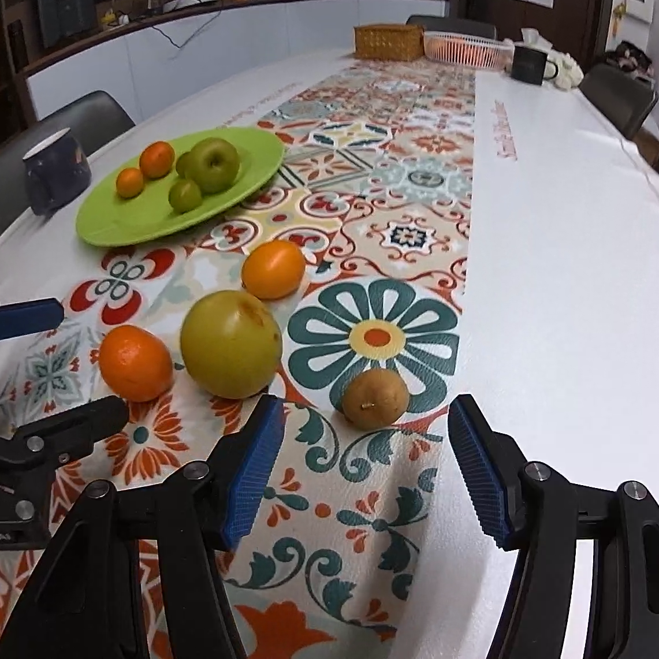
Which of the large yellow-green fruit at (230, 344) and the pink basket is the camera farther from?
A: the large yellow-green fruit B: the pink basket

B

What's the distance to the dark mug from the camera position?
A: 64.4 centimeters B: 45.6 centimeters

A

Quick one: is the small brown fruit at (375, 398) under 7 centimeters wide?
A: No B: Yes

B

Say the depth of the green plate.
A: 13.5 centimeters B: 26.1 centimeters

B

